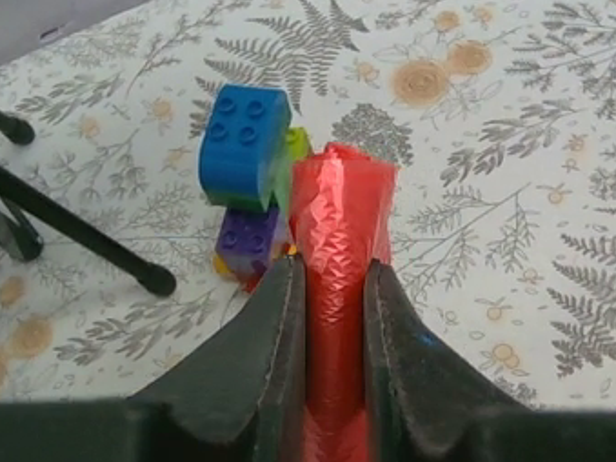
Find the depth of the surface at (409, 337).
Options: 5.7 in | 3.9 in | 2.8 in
3.9 in
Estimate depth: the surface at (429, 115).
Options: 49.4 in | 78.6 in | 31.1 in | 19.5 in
19.5 in
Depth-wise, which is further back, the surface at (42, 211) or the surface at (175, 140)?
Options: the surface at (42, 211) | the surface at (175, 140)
the surface at (175, 140)
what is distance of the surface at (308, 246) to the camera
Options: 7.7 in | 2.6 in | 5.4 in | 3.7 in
5.4 in
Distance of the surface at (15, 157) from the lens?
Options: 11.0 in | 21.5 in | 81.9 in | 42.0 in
21.5 in
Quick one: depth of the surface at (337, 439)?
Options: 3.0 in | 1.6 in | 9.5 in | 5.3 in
5.3 in
